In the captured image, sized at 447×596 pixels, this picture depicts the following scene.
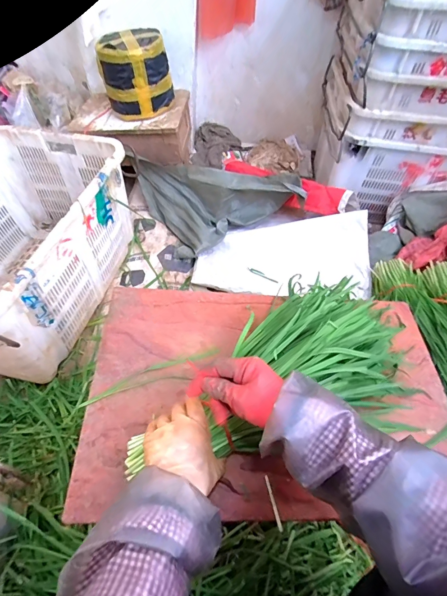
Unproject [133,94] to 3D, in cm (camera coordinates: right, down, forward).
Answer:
(-31.0, -69.9, 120.9)

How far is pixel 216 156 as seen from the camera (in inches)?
63.38

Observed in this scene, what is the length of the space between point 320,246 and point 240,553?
37.14 inches

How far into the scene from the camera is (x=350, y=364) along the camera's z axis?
52.3cm

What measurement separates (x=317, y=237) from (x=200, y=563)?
3.472 feet

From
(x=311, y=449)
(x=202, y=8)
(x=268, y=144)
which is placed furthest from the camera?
(x=268, y=144)

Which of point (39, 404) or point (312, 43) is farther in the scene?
point (312, 43)

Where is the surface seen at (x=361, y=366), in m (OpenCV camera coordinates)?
(0.208, 0.103, 0.530)

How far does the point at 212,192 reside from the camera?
1286 mm

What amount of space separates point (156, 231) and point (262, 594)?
1.068 m

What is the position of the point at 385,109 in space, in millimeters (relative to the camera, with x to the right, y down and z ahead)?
(527, -610, 1141)

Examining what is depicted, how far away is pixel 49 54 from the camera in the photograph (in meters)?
1.519

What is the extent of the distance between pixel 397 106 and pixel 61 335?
48.27 inches

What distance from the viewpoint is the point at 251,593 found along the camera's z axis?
1.721 ft

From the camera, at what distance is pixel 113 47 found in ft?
3.701

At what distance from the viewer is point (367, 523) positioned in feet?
1.049

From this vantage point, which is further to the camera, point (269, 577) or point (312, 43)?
point (312, 43)

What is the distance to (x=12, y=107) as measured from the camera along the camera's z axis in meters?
1.383

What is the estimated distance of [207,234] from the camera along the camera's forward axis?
1.214 meters

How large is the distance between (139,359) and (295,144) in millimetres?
1560

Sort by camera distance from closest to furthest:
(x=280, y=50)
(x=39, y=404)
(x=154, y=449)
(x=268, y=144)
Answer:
(x=154, y=449) → (x=39, y=404) → (x=280, y=50) → (x=268, y=144)

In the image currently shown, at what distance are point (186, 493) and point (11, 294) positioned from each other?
537mm
